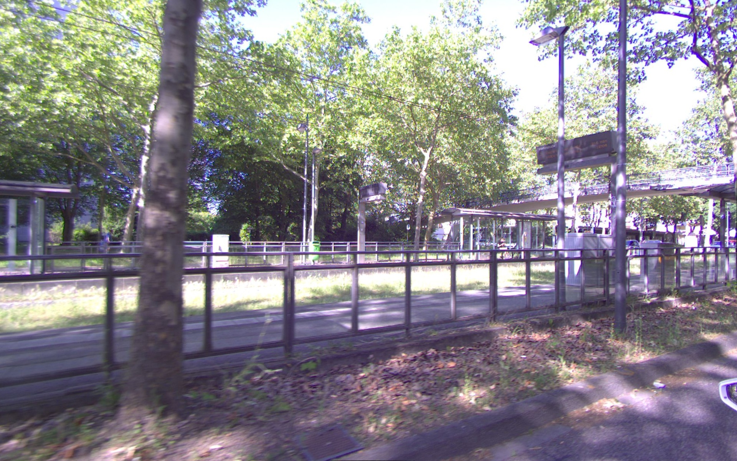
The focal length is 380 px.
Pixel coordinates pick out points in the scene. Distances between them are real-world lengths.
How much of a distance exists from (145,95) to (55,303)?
264 inches

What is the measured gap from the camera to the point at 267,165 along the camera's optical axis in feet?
112

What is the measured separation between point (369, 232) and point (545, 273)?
40.1 meters

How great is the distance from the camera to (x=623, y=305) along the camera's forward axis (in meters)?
6.64

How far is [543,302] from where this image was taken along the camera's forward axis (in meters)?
5.66

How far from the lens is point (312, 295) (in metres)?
8.83

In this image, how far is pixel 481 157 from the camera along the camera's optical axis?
97.3 ft

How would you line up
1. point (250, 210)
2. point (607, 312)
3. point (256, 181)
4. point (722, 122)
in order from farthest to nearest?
point (256, 181)
point (250, 210)
point (722, 122)
point (607, 312)

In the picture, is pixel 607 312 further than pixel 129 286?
No

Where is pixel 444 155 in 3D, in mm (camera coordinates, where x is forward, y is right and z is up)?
(28161, 5447, 5586)

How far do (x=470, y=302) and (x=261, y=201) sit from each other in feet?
108

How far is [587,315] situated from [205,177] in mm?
30636

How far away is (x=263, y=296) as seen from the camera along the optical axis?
27.8 feet

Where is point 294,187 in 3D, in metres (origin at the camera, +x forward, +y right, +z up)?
(35.89, -7.32, 4.16)

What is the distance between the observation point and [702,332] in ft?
17.6

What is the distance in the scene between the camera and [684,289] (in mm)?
8177

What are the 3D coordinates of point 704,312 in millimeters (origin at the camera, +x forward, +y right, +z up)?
(6763, 5973, -1358)

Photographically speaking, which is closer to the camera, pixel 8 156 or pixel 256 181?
pixel 8 156

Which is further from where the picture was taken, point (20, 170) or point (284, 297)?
point (20, 170)

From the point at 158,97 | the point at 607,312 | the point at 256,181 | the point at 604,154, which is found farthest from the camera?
the point at 256,181

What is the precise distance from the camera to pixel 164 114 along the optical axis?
2511mm

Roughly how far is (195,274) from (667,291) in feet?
29.0

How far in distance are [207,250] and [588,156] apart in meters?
7.72
